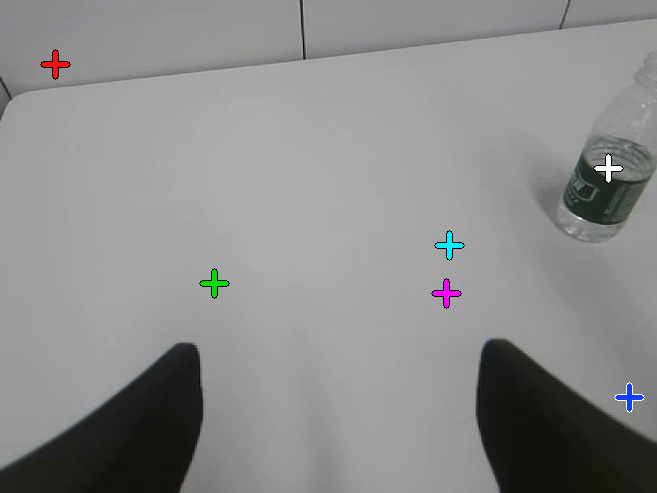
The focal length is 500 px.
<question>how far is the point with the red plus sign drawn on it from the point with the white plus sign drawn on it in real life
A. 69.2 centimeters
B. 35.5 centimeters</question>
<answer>A. 69.2 centimeters</answer>
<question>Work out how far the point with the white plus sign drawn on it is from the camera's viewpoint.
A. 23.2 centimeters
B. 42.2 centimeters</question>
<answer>B. 42.2 centimeters</answer>
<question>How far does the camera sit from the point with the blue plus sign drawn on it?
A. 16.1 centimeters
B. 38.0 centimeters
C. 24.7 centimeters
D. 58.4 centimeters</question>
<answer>B. 38.0 centimeters</answer>
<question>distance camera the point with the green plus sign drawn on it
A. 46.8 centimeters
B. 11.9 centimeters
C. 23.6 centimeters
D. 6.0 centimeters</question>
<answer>A. 46.8 centimeters</answer>
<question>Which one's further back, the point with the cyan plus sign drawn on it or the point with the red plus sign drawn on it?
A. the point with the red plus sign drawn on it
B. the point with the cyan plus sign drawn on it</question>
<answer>A. the point with the red plus sign drawn on it</answer>
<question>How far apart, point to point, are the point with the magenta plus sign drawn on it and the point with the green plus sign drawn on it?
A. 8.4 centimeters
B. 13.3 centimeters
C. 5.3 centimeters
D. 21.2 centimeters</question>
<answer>D. 21.2 centimeters</answer>
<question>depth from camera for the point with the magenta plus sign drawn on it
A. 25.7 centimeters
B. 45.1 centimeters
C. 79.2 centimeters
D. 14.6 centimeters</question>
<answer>B. 45.1 centimeters</answer>
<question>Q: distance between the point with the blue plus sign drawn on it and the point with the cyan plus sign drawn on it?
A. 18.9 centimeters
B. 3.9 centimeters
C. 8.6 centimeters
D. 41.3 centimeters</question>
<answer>A. 18.9 centimeters</answer>
